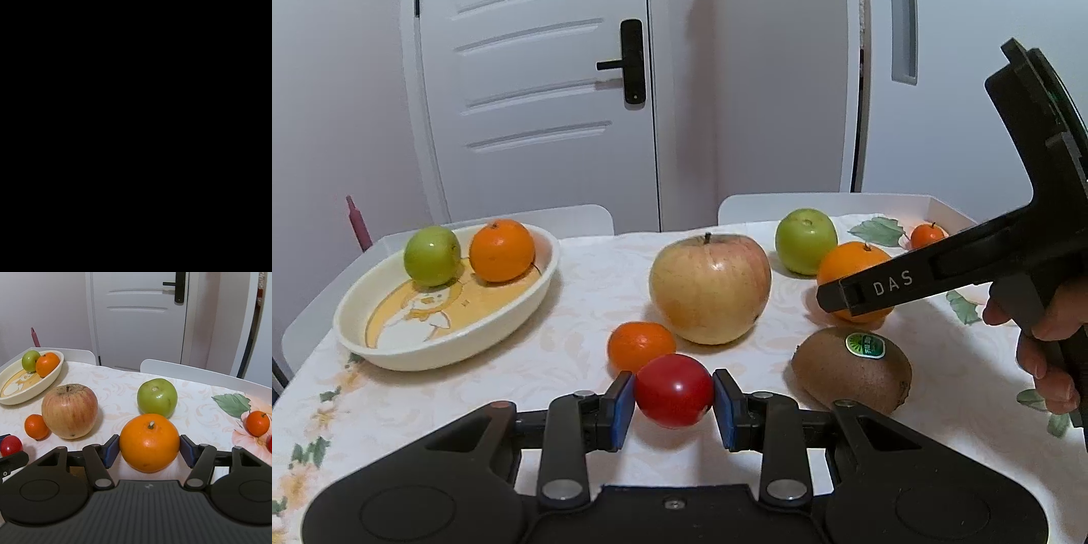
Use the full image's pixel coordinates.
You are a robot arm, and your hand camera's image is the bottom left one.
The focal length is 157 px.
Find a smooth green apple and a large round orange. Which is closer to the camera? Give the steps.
Smooth green apple: at (157, 397), depth ≈ 18.6 cm
Large round orange: at (149, 442), depth ≈ 11.9 cm
Compare the depths: 11.9 < 18.6
Closer: large round orange
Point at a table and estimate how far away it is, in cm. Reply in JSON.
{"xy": [188, 406], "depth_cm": 23.4}
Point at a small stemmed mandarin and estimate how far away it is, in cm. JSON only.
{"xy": [258, 423], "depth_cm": 17.7}
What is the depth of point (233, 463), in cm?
6.9
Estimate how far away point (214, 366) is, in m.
0.611
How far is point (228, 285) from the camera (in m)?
0.368
